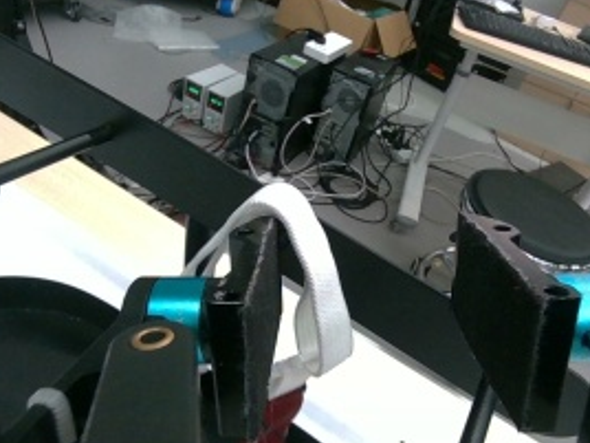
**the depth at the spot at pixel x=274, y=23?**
Looks like 272 cm.

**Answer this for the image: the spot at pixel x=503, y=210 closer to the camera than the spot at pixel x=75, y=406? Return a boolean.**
false

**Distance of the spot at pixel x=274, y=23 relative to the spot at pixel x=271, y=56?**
140 cm

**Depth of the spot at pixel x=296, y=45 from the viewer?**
The camera is 156 cm from the spot at pixel x=296, y=45.

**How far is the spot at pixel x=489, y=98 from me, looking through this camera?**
158 cm or so.

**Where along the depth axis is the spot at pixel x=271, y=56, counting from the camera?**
That's 146 cm.

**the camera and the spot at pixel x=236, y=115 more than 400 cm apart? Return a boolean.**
false

